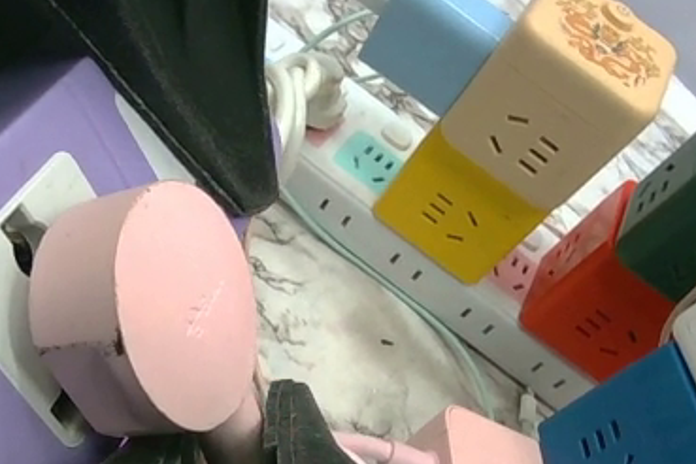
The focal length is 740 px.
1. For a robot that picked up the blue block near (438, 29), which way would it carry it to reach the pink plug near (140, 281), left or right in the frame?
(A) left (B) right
A
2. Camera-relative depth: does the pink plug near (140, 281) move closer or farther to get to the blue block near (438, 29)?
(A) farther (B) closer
A
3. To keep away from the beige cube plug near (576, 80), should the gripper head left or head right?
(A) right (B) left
B
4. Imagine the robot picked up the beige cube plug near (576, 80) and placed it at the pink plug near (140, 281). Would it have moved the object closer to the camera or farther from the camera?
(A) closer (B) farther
A
